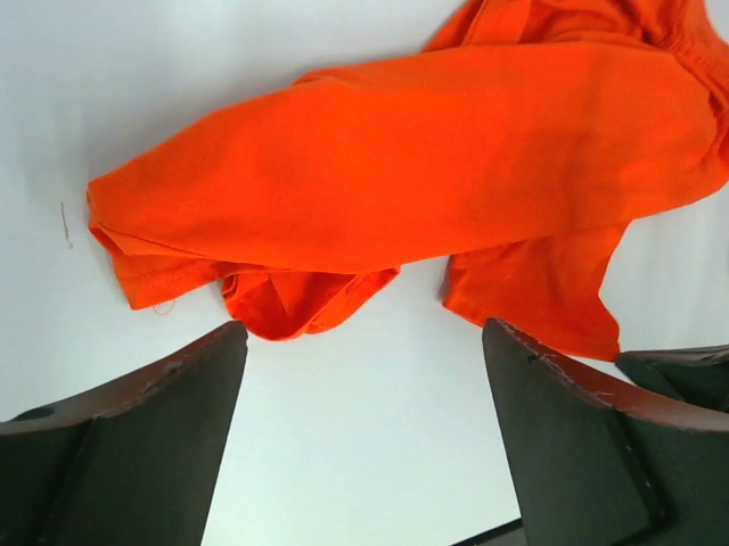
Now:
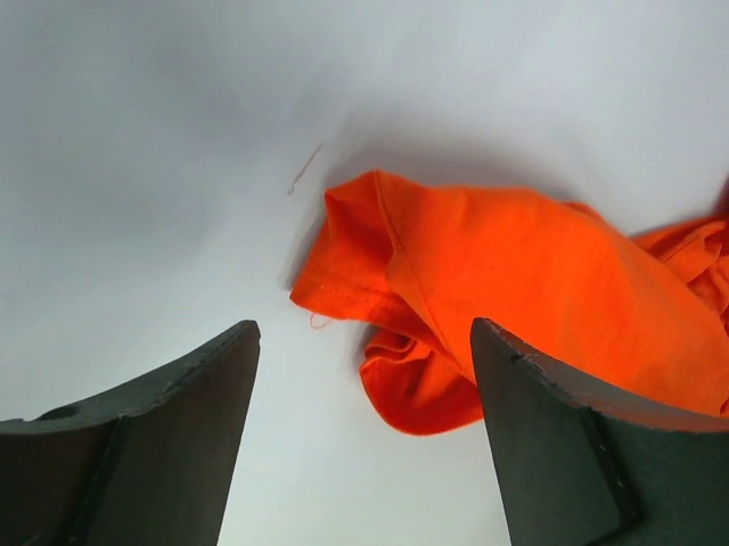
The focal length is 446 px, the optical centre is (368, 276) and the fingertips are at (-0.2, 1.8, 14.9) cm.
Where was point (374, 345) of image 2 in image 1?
[223, 293]
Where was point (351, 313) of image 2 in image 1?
[183, 287]
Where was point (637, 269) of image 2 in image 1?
[407, 77]
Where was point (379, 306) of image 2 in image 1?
[206, 267]
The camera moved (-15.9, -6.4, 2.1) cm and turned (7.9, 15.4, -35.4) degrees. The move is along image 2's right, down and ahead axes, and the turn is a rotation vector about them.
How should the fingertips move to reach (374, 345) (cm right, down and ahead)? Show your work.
In image 1: (223, 293)
Lens distortion: small
With the camera's turn undone = (223, 293) rotated by (-7.9, -15.4, 35.4) degrees = (82, 219)
Parallax in x = 82 - 374 = -292 px
Pixels from centre = 82 - 368 = -286 px
Depth = (focal length × move right - pixels from centre × move ahead) / parallax = (446 × (-15.9) - (-286) × 2.1) / (-292) = (-7091.4 - (-600.6)) / (-292) = -6490.8 / (-292) = 22.2 cm
Right of the camera = (x - centre x) × depth / focal length = (374 - 368) × 22.2 / 446 = 0.3 cm
Down from the camera = (y - centre y) × depth / focal length = (345 - 276) × 22.2 / 446 = 3.4 cm
From the fingertips = (right, down, depth) - fingertips = (0.3, 3.4, 22.2) - (-0.2, 1.8, 14.9) = (0.5, 1.6, 7.3) cm
Between the fingers? no
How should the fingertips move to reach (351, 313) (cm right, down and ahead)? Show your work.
In image 1: (183, 287)
Lens distortion: small
With the camera's turn undone = (183, 287) rotated by (-7.9, -15.4, 35.4) degrees = (45, 185)
Parallax in x = 45 - 351 = -306 px
Pixels from centre = 45 - 368 = -323 px
Depth = (focal length × move right - pixels from centre × move ahead) / parallax = (446 × (-15.9) - (-323) × 2.1) / (-306) = (-7091.4 - (-678.3)) / (-306) = -6413.1 / (-306) = 21.0 cm
Right of the camera = (x - centre x) × depth / focal length = (351 - 368) × 21.0 / 446 = -0.8 cm
Down from the camera = (y - centre y) × depth / focal length = (313 - 276) × 21.0 / 446 = 1.7 cm
From the fingertips = (right, down, depth) - fingertips = (-0.8, 1.7, 21.0) - (-0.2, 1.8, 14.9) = (-0.6, -0.1, 6.1) cm
Between the fingers? no
